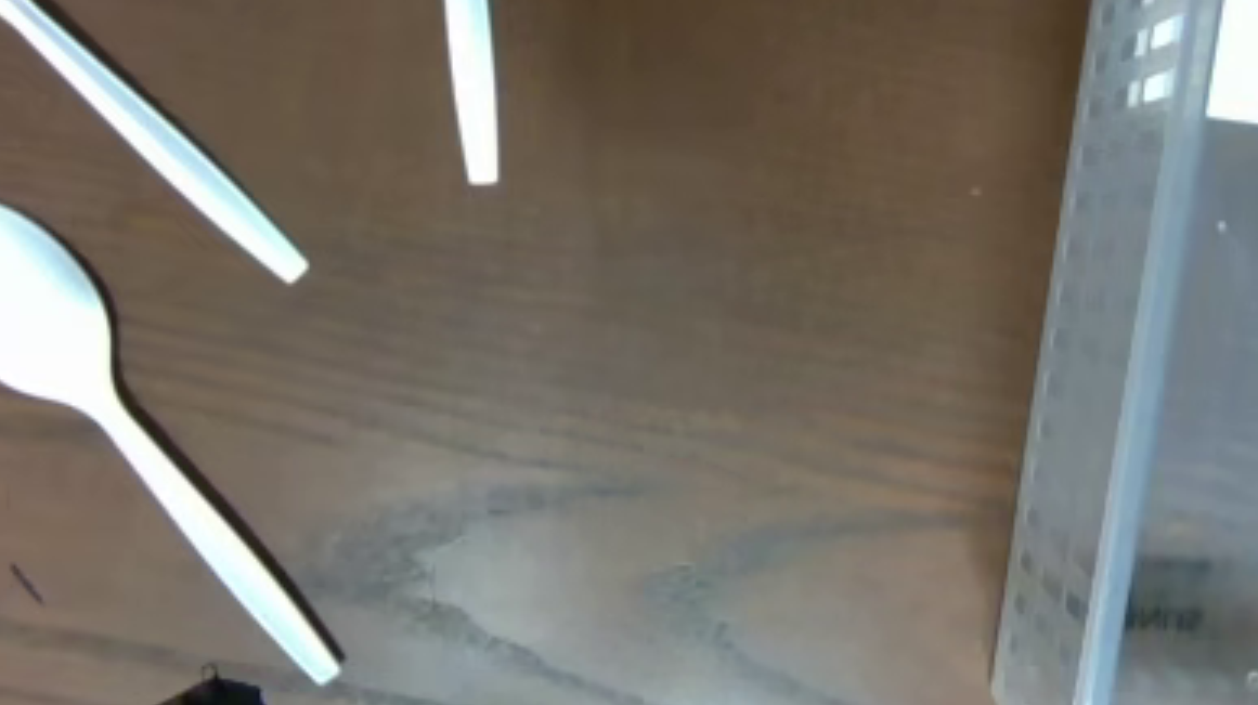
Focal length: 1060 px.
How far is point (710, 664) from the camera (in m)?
0.33
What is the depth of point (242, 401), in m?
0.30
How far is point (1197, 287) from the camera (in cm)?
33.0
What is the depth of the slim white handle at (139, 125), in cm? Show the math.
Physical size ≈ 10.4 cm
Endpoints: (4, 0), (300, 273)
Size in pixels = √((300 − 4)² + (273 − 0)²) = 403 px
Depth = focal length × physical size / size in pixels = 1060 × 10.4 / 403 = 27.4 cm
